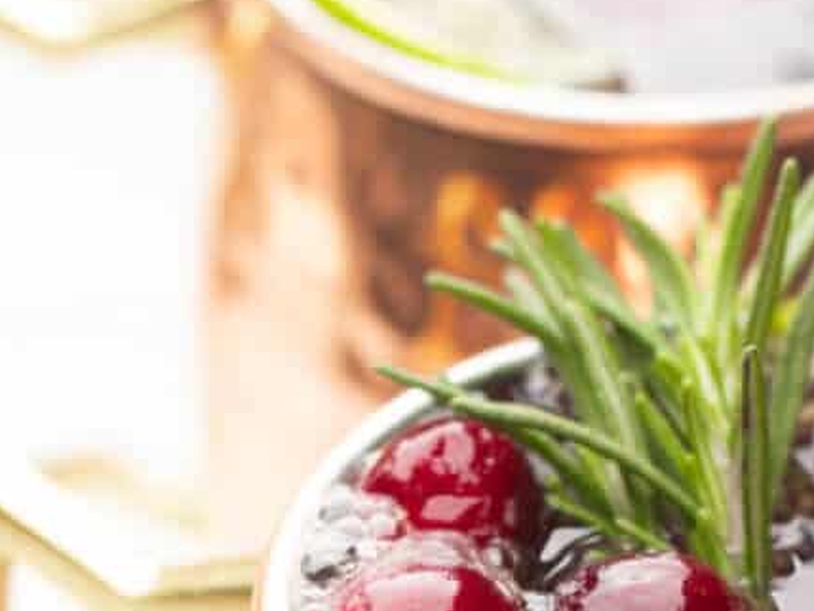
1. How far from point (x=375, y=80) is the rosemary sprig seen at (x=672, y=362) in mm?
92 millimeters
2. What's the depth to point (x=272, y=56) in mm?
514 millimeters
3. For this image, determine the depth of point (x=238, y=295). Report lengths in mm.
535 millimeters
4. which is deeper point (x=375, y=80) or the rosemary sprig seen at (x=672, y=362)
point (x=375, y=80)
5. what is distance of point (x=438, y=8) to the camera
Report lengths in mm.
522 millimeters
